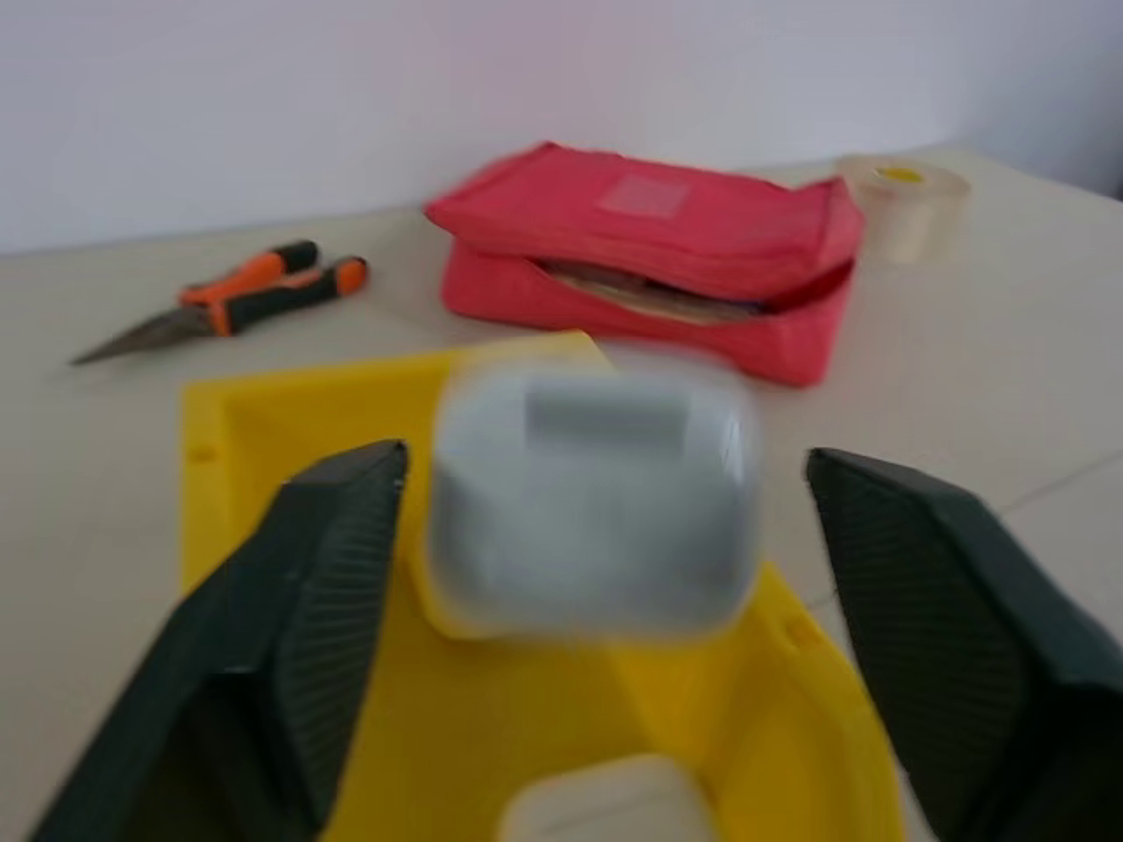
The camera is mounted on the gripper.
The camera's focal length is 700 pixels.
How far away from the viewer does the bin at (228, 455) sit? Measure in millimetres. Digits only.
202
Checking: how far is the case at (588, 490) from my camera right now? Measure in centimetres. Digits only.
9.3
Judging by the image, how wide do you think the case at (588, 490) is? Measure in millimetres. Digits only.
45
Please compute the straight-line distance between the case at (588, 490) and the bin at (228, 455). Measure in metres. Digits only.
0.149
